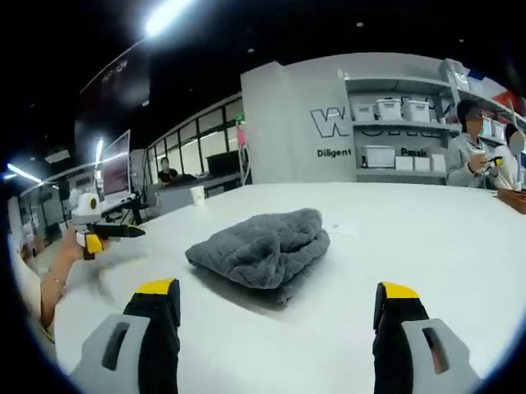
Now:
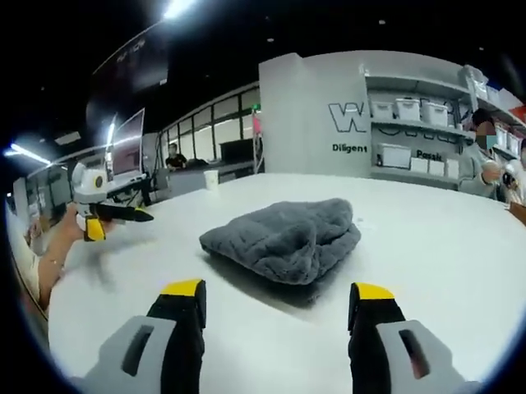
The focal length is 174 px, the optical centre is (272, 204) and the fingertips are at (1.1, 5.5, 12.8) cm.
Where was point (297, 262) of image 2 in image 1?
[262, 269]
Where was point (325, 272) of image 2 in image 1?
[291, 276]
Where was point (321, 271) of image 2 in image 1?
[288, 276]
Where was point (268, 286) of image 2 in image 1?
[247, 292]
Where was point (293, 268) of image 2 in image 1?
[260, 275]
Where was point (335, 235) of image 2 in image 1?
[303, 243]
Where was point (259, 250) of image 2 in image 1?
[232, 260]
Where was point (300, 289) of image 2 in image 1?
[270, 293]
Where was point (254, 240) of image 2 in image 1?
[227, 252]
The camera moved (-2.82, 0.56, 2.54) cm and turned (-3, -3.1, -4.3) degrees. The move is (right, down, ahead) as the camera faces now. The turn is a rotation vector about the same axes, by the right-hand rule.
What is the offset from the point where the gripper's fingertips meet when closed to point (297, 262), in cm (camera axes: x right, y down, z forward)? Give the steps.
In image 1: (262, 269)
Lens distortion: small
Corrected for the turn = (262, 269) rotated by (3, 3.1, 4.3) degrees = (267, 258)
Disparity in x = 267 - 297 = -30 px
Pixels from centre = 267 - 272 = -5 px
Depth = (focal length * move right - pixels from centre * move ahead) / disparity = (174 * (-2.82) - (-5) * 2.54) / (-30) = (-490.68 - (-12.7)) / (-30) = -477.98 / (-30) = 15.9 cm
Right of the camera ~ 2.4 cm
Down from the camera ~ 5.6 cm
From the fingertips = (right, down, depth) - fingertips = (2.4, 5.6, 15.9) - (1.1, 5.5, 12.8) = (1.3, 0.1, 3.1) cm
If I closed now, would that point be between the fingertips? no
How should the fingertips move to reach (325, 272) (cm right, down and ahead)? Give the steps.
In image 1: (291, 276)
Lens distortion: too large to triangulate
Estimated depth ~ 17.0 cm
Right of the camera ~ 5.6 cm
Down from the camera ~ 7.3 cm
From the fingertips = (right, down, depth) - fingertips = (5.6, 7.3, 17.0) - (1.1, 5.5, 12.8) = (4.5, 1.8, 4.2) cm
If I closed now, would that point be between the fingertips? no
